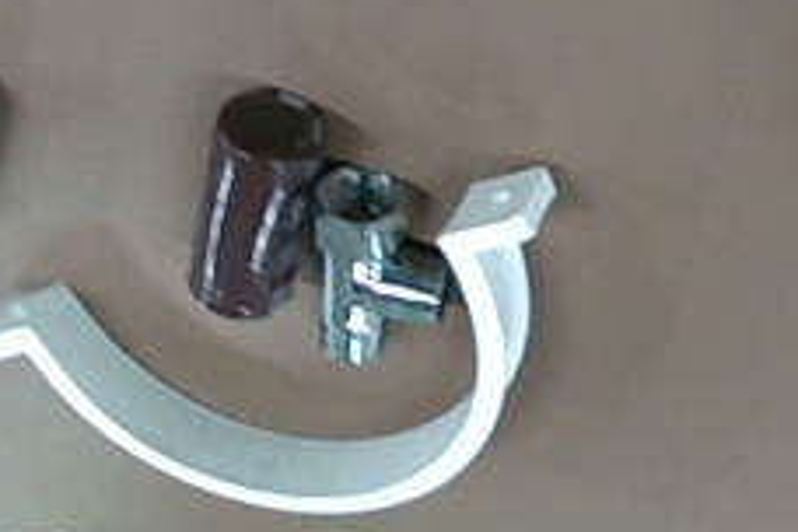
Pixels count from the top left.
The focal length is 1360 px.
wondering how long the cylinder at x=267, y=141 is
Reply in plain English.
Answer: Tip to tip, the cylinder at x=267, y=141 measures about 6.5 cm.
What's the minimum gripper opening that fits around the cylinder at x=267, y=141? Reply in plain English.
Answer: From the image, the width of the cylinder at x=267, y=141 is estimated at 2.8 cm.
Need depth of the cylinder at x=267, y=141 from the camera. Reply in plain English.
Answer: The cylinder at x=267, y=141 sits 34.8 cm from the camera.
